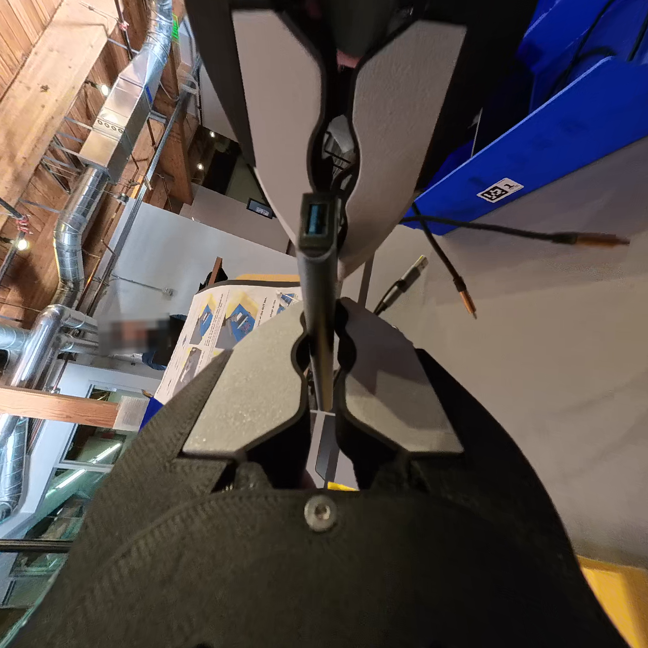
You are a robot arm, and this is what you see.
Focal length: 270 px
> What is the direct line distance between the silver USB plug seen at (413, 268) and the spot at (1, 221)?
A. 3608 millimeters B. 5279 millimeters
A.
> Can you tell how far the slim dark grey USB hub seen at (317, 280) is from the camera?
A. 138 millimeters B. 252 millimeters C. 75 millimeters D. 41 millimeters
C.
> The spot at (167, 23) is how far from the camera?
A. 5758 millimeters B. 3279 millimeters
B.
> How far are the spot at (175, 509) and the slim dark grey USB hub seen at (317, 280) from each other?
A. 84 millimeters B. 58 millimeters
B.
> Compared with the blue bin seen at (578, 123), is the spot at (175, 509) closer to the camera?
A. Yes B. No
A.
> Tell which is farther away: the silver USB plug seen at (413, 268) or the spot at (1, 221).
A. the silver USB plug seen at (413, 268) B. the spot at (1, 221)
B.
> depth of the spot at (450, 258)
A. 731 millimeters B. 429 millimeters
B.
> For this image, determine the depth of the spot at (341, 234).
A. 497 millimeters B. 1024 millimeters C. 117 millimeters D. 241 millimeters
C.
